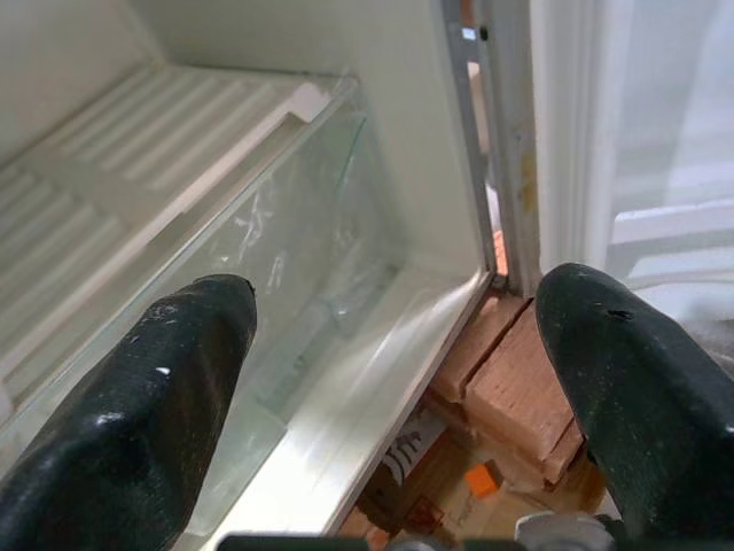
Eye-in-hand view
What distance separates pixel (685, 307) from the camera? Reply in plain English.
About 35.4 cm.

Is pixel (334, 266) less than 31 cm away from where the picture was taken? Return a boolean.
false

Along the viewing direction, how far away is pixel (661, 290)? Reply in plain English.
Looks like 35.2 cm.

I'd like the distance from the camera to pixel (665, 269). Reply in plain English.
It's about 33.8 cm away.

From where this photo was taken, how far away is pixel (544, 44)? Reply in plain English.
I'd say 27.1 cm.

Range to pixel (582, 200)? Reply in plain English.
29.4 cm, roughly.

